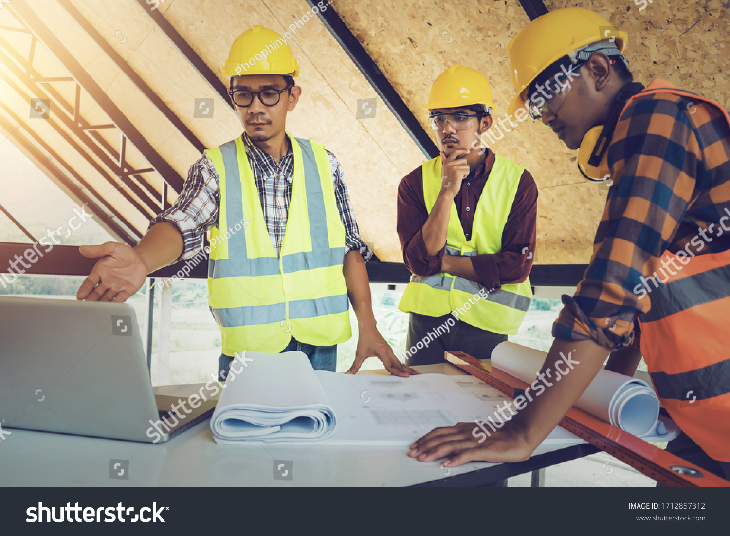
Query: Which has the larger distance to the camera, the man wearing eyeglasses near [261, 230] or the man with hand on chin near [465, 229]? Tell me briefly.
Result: the man with hand on chin
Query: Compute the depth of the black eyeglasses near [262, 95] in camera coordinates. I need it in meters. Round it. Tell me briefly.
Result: 1.5 m, roughly.
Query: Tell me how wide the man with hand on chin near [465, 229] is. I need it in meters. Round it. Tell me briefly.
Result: 0.4 m
